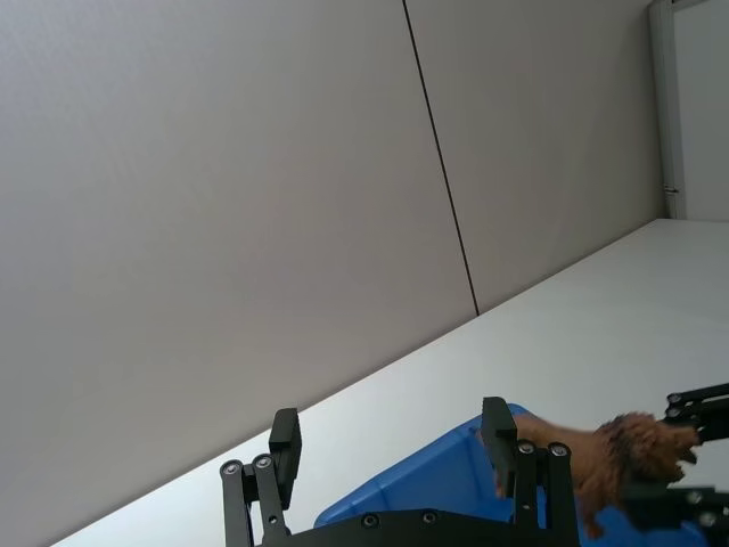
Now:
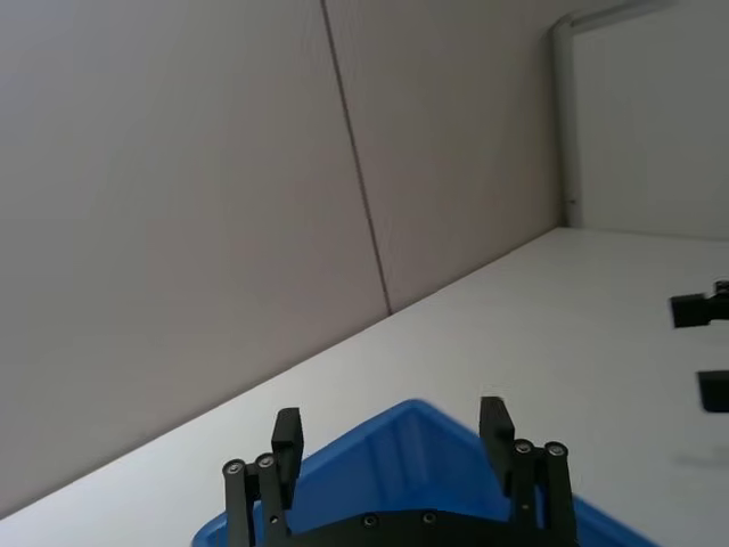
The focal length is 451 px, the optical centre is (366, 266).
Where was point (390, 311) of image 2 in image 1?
[477, 312]
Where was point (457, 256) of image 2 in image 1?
[546, 255]
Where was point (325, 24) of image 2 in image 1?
[408, 37]
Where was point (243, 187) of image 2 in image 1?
[336, 200]
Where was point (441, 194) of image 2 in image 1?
[528, 192]
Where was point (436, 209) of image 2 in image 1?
[523, 208]
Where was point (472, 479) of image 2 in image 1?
hidden
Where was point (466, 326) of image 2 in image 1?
[557, 327]
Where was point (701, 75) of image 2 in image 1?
out of view
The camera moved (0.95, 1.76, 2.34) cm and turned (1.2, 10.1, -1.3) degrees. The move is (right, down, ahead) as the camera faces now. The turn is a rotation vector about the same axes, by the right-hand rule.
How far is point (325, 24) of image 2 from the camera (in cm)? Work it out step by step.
In image 1: (408, 37)
Lens distortion: small
With the camera's turn undone = (408, 37) rotated by (-1.2, -10.1, 1.3) degrees = (333, 49)
Shift in y = 49 - 24 = 25 px
Pixels from centre = 49 - 266 = -217 px
Depth = (focal length × move down - pixels from centre × move ahead) / shift = (451 × 1.76 - (-217) × 2.34) / 25 = (793.76 - (-507.78)) / 25 = 1301.54 / 25 = 52.1 cm
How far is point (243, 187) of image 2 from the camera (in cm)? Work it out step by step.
In image 1: (336, 200)
Lens distortion: small
With the camera's turn undone = (336, 200) rotated by (-1.2, -10.1, 1.3) degrees = (256, 206)
Shift in y = 206 - 187 = 19 px
Pixels from centre = 206 - 266 = -60 px
Depth = (focal length × move down - pixels from centre × move ahead) / shift = (451 × 1.76 - (-60) × 2.34) / 19 = (793.76 - (-140.4)) / 19 = 934.16 / 19 = 49.2 cm
